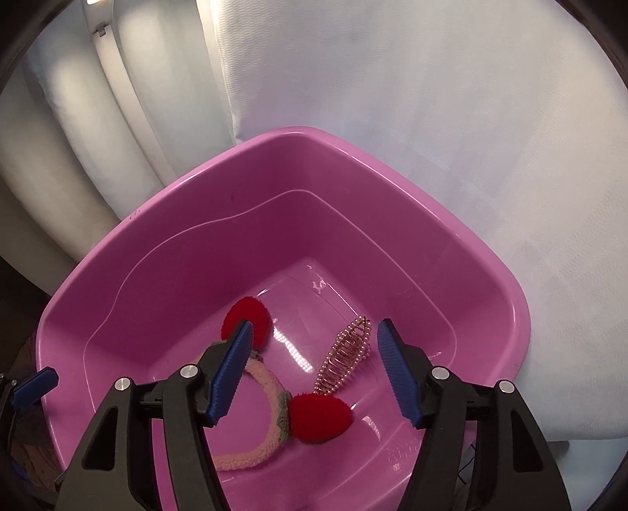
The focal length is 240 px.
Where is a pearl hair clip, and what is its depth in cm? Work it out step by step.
Location: (345, 356)
Edge pixels: (330, 350), (358, 364)
Apparent span = √((358 − 330)² + (364 − 350)²) = 31 px
Actual span ≈ 3.4 cm
Depth = focal length × actual span / apparent span = 240 × 3.4 / 31 = 26.3 cm
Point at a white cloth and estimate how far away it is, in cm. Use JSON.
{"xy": [432, 118], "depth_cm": 12.9}
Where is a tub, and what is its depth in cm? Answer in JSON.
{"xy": [491, 291], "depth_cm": 11.6}
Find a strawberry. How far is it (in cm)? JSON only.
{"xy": [320, 419], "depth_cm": 21.3}
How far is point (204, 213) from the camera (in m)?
0.20
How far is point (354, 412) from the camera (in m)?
0.23
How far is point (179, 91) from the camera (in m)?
0.25
